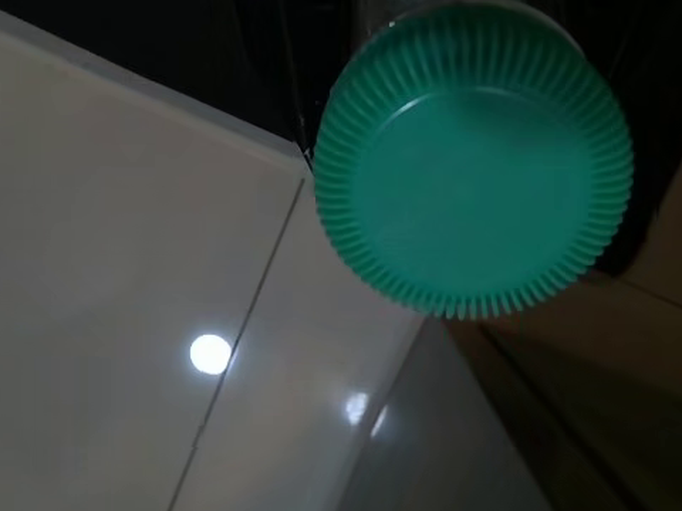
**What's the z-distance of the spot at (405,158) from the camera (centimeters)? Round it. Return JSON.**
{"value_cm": 6}

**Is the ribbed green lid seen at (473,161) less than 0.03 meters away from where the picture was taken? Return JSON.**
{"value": false}

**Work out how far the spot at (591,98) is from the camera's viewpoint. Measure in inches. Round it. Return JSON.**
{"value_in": 2}

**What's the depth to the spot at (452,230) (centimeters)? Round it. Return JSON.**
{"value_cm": 7}

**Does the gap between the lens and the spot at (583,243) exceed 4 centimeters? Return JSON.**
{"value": true}

